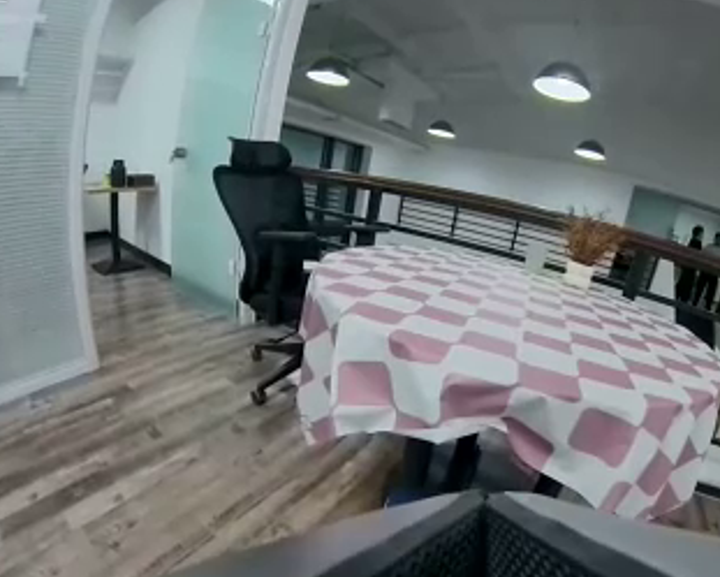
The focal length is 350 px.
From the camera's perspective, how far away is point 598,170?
4692mm

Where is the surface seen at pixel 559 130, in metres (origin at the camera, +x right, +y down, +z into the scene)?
(3.042, -2.687, 4.823)

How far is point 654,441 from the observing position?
0.321 m

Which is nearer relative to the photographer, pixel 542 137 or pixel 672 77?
pixel 672 77

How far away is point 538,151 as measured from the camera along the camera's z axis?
5110mm

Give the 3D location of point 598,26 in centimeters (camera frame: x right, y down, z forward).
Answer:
(225.2, -292.7, 268.8)

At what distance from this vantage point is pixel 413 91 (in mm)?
5157

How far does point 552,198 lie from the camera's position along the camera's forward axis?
17.306 feet

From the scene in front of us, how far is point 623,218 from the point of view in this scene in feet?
14.985

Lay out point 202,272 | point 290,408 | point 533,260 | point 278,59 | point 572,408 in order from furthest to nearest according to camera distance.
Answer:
1. point 202,272
2. point 278,59
3. point 290,408
4. point 533,260
5. point 572,408

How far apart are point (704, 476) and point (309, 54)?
19.828ft

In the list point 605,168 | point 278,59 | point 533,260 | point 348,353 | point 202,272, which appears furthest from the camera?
point 605,168

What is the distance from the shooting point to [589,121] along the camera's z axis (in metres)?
4.470

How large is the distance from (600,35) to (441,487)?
4.536m

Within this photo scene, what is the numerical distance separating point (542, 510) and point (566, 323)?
2.078ft

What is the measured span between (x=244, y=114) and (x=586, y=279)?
2.052 metres

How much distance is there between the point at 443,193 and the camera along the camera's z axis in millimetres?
1648

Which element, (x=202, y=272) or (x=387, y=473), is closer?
(x=387, y=473)

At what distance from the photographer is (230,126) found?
2150 millimetres

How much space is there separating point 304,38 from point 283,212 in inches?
165.96

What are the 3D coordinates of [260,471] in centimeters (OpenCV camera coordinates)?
(-37.0, 61.0, 115.0)

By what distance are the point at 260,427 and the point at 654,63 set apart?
502.3cm

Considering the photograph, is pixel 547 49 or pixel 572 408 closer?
pixel 572 408
